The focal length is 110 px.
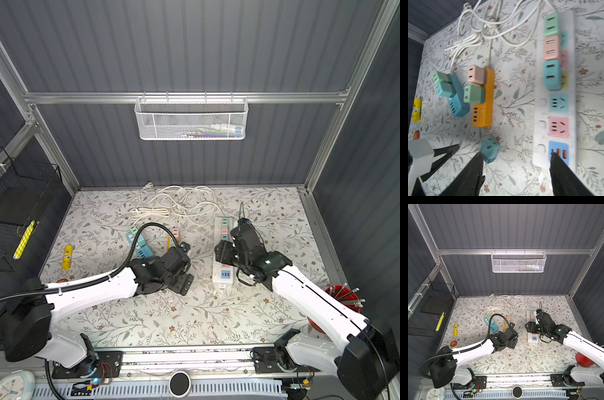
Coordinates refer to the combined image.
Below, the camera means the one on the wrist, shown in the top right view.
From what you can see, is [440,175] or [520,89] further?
[440,175]

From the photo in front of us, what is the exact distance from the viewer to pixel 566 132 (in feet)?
0.614

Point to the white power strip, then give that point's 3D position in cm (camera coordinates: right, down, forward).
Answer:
(540, 118), at (7.1, 3.9, 21.7)

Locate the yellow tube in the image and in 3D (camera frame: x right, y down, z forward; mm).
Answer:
(417, 110), at (-406, 54, 554)

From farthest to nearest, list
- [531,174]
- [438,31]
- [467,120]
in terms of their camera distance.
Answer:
[438,31] > [467,120] > [531,174]

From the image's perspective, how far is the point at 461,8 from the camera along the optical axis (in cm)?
52.0

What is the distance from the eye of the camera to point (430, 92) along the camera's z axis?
545 millimetres

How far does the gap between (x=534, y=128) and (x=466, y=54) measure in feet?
1.229

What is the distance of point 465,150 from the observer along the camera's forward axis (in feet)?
1.193

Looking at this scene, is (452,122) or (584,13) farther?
(452,122)

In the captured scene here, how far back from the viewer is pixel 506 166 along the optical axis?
27.6 cm

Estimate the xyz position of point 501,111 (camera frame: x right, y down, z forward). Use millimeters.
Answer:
(-11, 34, 310)

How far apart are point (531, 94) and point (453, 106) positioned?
10.43 inches

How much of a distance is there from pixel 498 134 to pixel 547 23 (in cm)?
26.3

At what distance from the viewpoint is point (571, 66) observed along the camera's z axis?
0.197 m

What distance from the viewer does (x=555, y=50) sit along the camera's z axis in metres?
0.175

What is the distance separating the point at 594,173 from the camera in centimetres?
17.9

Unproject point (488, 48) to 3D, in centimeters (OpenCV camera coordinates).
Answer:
(-5.5, -15.5, 36.8)

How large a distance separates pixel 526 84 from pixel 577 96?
119 mm
